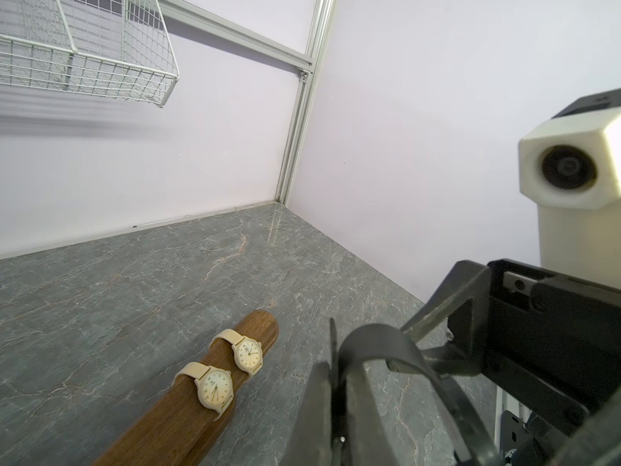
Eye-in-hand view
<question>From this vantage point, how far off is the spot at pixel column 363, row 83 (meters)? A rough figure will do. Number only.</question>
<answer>0.68</answer>
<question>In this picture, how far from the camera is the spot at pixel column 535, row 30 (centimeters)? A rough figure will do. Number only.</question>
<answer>46</answer>
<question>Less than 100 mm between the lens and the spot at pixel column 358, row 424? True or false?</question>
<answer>true</answer>
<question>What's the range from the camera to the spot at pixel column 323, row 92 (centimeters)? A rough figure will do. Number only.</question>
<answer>77</answer>
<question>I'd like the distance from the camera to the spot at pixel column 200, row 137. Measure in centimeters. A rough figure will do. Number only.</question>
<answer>62</answer>
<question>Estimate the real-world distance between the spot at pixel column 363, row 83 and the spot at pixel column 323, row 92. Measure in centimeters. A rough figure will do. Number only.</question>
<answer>13</answer>
